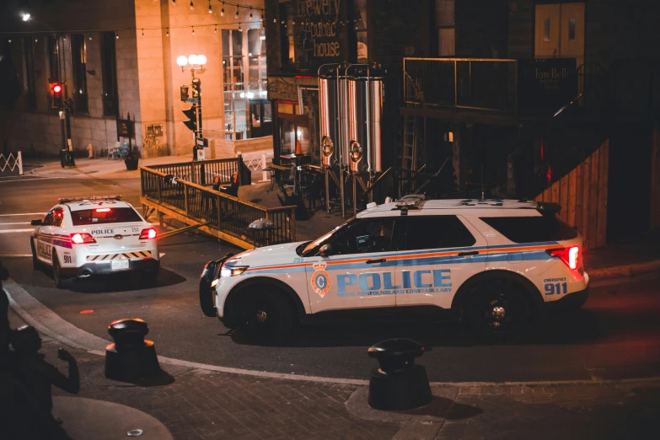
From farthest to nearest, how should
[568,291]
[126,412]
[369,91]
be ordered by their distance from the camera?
1. [369,91]
2. [568,291]
3. [126,412]

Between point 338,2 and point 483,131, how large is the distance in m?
6.82

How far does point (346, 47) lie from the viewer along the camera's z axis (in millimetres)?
25703

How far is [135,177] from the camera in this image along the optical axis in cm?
3816

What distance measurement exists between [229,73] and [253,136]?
151 inches

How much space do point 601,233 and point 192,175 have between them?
12802 mm

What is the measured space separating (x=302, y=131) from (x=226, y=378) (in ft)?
65.8

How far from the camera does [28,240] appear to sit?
22.5 m

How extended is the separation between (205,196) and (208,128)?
2587cm

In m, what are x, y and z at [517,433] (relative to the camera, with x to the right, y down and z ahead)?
(1.77, 2.01, 8.38)

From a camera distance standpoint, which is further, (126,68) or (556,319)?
(126,68)

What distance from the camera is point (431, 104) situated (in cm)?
2088

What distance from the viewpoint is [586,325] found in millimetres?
12055

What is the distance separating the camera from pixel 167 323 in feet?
44.3

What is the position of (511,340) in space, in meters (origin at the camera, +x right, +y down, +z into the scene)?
(2.34, 1.55, 11.48)

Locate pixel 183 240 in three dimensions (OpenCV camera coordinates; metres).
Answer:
(-3.59, 0.51, 21.78)

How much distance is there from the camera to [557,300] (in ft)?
37.3

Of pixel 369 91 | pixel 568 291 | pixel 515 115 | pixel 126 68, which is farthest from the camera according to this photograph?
pixel 126 68

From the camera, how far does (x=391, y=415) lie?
9008mm

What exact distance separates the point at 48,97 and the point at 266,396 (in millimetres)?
41886

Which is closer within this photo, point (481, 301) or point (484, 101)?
point (481, 301)

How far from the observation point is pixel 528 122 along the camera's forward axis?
56.7ft

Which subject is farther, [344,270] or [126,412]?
[344,270]
